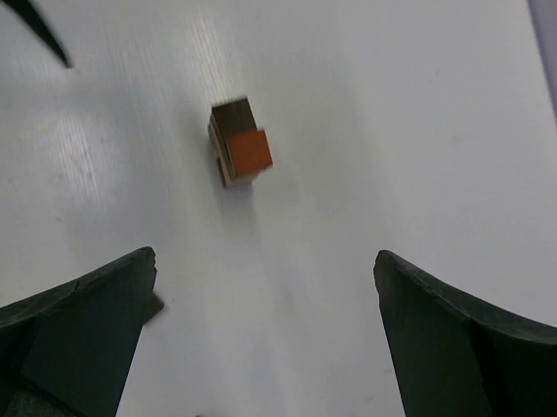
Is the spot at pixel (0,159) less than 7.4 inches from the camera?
No

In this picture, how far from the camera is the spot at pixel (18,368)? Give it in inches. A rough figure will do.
Depth: 3 inches.

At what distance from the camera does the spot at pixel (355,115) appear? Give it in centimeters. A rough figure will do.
Roughly 43 centimeters.

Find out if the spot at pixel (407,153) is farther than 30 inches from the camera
No

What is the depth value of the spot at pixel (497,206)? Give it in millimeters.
460 millimeters, roughly.

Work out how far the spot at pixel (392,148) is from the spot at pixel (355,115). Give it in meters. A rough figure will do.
0.06 meters or so.

